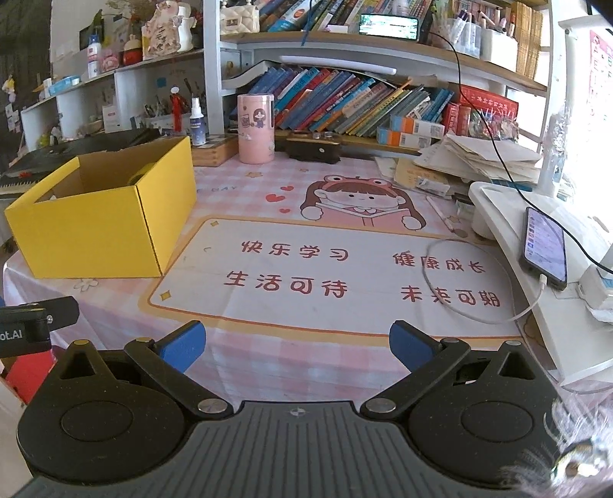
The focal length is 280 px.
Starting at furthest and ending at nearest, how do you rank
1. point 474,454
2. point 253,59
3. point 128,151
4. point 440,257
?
point 253,59 > point 128,151 > point 440,257 > point 474,454

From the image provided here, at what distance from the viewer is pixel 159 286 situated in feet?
1.01

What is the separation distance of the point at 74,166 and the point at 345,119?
0.69m

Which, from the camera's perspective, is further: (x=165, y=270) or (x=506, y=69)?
(x=506, y=69)

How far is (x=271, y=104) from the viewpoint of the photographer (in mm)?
581

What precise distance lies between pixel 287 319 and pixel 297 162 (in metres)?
0.47

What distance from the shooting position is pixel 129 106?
2.729 feet

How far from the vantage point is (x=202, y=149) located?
24.41 inches

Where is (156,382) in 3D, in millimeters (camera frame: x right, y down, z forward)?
(-36, 33, 63)

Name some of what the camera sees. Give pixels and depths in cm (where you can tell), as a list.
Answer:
- printed desk mat (326,276): 33.3 cm
- charging phone (544,247)
- pink cylinder cup (256,128): 60.0 cm
- loose white cable (452,303)
- white stand (510,215): 34.0 cm
- box (96,226): 26.8 cm

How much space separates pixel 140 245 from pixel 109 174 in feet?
0.84

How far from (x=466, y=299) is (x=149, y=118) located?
1087 millimetres

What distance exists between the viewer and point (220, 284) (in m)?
0.32

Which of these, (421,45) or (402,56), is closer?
(421,45)

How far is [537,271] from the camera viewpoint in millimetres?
256

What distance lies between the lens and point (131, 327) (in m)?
0.27

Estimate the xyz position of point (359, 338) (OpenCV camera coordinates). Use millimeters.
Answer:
(61, 80, 259)

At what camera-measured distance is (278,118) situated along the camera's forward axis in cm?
77.1
